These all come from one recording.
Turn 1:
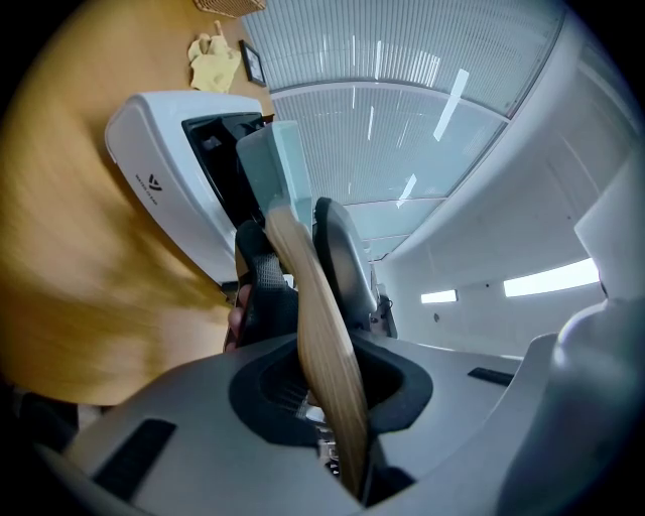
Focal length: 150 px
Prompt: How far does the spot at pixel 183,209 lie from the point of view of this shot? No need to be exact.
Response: 0.1 m

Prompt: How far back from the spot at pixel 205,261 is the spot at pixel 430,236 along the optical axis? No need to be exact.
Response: 2.4 m

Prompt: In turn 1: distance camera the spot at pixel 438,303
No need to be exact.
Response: 2.5 m

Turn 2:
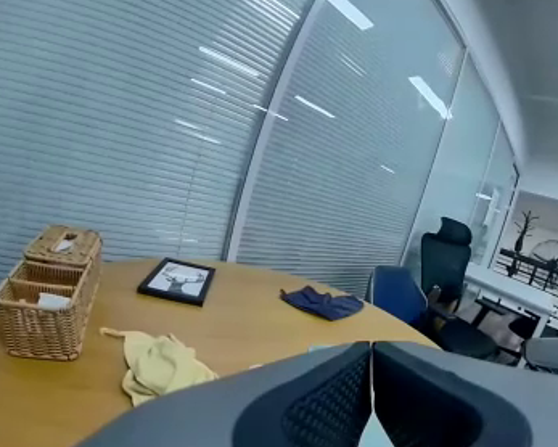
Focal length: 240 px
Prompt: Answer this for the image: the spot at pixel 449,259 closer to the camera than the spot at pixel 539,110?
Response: Yes

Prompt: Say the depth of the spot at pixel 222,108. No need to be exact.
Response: 0.7 m

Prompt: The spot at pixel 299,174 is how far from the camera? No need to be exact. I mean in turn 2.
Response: 0.9 m

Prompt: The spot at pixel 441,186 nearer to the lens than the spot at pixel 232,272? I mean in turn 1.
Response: No

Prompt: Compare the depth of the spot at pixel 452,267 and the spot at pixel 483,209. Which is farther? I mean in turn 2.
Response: The spot at pixel 483,209

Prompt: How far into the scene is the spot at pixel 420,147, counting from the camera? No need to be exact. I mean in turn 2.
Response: 1.1 m

